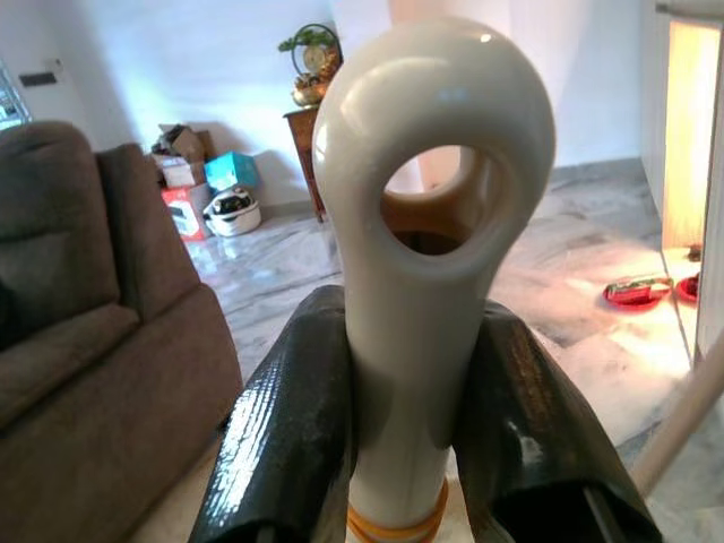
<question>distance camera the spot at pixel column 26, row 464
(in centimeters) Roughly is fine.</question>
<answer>About 79 cm</answer>
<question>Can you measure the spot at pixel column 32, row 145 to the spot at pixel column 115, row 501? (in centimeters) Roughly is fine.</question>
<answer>About 71 cm</answer>
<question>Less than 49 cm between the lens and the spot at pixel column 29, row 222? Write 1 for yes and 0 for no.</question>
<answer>0</answer>
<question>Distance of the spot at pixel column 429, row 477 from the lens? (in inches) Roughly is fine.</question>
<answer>About 4 in</answer>
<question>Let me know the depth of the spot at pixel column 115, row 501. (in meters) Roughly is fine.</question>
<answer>About 0.91 m</answer>
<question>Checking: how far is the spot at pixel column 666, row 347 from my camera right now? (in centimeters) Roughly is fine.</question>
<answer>About 114 cm</answer>
